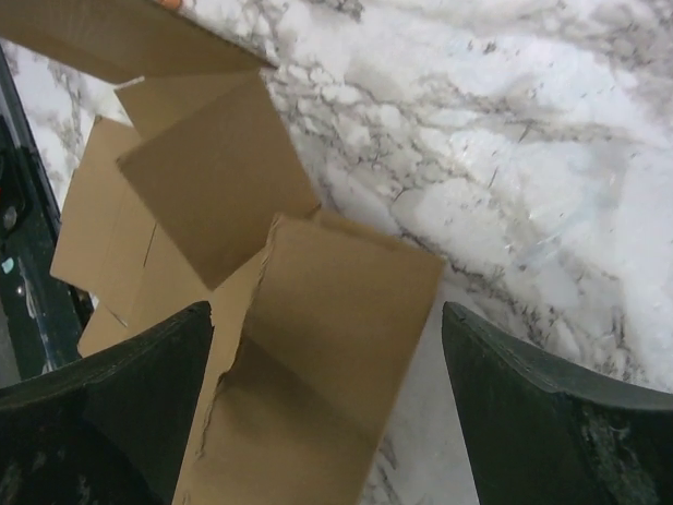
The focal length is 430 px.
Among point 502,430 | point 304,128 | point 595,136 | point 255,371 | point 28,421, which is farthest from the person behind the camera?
point 304,128

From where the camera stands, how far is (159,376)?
0.107 meters

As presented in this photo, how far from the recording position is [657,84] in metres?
0.215

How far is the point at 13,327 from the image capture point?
522mm

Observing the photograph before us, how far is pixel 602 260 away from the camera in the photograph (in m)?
0.218

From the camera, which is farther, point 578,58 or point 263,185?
point 578,58

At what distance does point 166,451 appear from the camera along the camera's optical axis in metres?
0.110

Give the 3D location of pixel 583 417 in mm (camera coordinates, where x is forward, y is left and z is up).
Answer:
(61, -36, -24)

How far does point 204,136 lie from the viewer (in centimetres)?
14.9

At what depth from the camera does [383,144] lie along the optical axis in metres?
0.293

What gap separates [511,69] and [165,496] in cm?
27.1

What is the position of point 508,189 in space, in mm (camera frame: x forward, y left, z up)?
(247, -100, 37)

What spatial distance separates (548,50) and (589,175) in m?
0.079

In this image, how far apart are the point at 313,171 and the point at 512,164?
140 millimetres

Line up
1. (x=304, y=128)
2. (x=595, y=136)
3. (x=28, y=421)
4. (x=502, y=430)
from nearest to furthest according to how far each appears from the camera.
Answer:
1. (x=28, y=421)
2. (x=502, y=430)
3. (x=595, y=136)
4. (x=304, y=128)

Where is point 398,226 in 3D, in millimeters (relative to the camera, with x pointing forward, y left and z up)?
(280, -41, 17)

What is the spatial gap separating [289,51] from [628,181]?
263 mm

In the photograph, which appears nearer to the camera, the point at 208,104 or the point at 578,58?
the point at 208,104

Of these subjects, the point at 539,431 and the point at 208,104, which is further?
the point at 208,104

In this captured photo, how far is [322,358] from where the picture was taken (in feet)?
0.478

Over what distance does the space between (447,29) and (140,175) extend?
8.95 inches

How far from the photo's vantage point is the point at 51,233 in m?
0.515

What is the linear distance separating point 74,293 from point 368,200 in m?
0.367
